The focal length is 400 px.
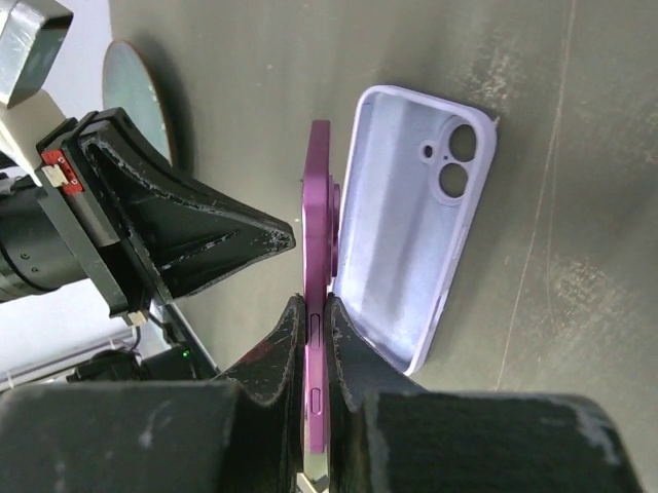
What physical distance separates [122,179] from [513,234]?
0.600 feet

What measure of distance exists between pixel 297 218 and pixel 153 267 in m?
0.113

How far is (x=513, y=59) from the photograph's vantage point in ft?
0.511

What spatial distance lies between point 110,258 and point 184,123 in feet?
0.802

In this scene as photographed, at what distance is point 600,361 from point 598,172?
7.5 centimetres

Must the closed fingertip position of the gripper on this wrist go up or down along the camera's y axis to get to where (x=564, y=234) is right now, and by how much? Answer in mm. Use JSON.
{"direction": "up", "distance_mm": 26}

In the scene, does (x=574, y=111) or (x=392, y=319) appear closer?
(x=574, y=111)

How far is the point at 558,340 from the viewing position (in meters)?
0.171

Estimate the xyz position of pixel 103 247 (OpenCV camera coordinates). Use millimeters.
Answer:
(-110, -1, 195)

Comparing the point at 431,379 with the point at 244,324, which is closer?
the point at 431,379

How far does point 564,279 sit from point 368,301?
0.386 ft

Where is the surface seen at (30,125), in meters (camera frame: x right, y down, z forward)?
(-0.131, -0.054, 0.175)

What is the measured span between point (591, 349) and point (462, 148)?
0.100 meters

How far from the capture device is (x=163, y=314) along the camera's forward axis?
24.02 inches

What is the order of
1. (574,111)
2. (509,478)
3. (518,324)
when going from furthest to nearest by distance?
(518,324)
(574,111)
(509,478)

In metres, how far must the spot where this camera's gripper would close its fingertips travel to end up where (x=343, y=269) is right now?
0.115

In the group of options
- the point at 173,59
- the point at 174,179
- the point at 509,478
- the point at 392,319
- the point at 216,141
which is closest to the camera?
the point at 509,478

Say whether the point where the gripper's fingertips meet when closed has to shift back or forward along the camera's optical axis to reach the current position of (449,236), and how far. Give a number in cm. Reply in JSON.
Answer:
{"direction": "forward", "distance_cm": 4.9}

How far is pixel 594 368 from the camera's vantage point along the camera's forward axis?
6.39 inches

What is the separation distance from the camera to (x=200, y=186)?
23.0cm

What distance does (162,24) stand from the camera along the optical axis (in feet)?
1.260

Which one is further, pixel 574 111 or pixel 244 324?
pixel 244 324

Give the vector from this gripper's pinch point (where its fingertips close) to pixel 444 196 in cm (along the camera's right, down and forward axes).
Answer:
(6.0, -4.6, 4.6)

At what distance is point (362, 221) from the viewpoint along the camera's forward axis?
242mm

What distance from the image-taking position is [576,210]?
0.501 ft

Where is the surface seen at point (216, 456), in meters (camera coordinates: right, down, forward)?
(-0.009, 0.016, 0.031)

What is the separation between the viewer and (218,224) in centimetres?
22.6
